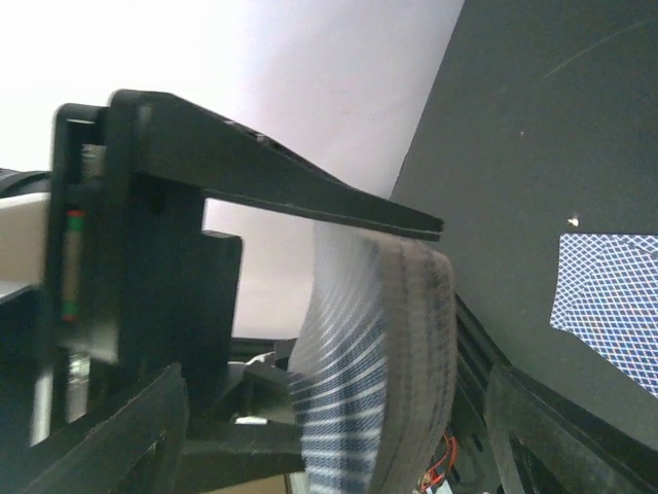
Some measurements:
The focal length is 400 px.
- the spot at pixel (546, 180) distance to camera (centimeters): 28.4
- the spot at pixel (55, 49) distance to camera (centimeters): 42.0
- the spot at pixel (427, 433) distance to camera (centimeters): 7.6
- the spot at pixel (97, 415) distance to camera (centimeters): 6.7
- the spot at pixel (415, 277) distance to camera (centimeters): 7.3
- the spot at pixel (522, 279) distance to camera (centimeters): 29.4
